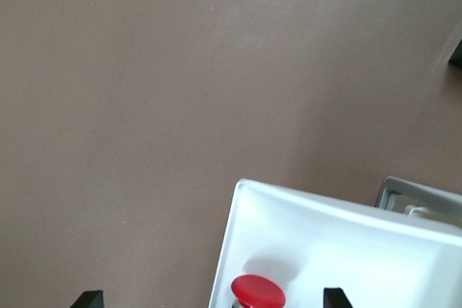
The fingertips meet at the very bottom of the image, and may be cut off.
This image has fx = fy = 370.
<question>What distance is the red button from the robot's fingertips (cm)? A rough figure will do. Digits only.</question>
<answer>9</answer>
